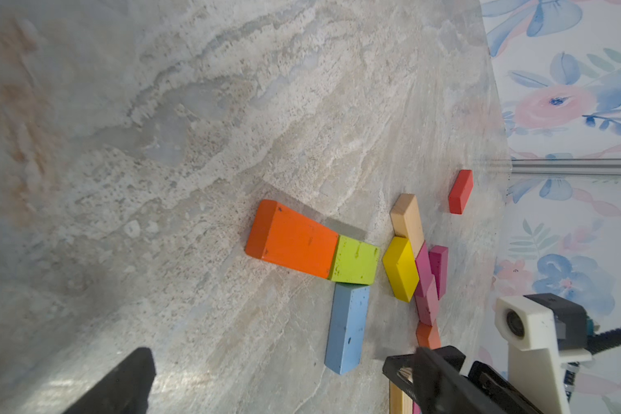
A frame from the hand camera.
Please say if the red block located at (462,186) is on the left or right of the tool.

Right, that's it.

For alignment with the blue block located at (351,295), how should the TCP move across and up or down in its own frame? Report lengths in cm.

The sideways and vertical offset from the gripper's axis to the blue block located at (351,295) is 4.9 cm right and 5.8 cm down.

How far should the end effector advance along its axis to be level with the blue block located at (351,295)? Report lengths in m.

That'd be 0.086 m.

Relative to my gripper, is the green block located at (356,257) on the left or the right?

Right, no doubt.

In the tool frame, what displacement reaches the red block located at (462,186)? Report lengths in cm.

Measured from the fingertips in the end effector's frame, the red block located at (462,186) lies 24.5 cm right, 6.4 cm down and 28.2 cm forward.

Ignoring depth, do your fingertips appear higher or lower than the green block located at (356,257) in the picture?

In the picture, the fingertips appear lower than the green block located at (356,257).

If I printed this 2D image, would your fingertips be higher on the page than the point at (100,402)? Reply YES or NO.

YES.

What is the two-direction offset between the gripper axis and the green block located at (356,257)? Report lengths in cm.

The gripper should go 5.1 cm right and 3.3 cm down.

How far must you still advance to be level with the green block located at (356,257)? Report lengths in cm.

Close to 9.4 cm.

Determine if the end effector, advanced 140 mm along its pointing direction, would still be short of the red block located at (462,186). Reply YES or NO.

YES

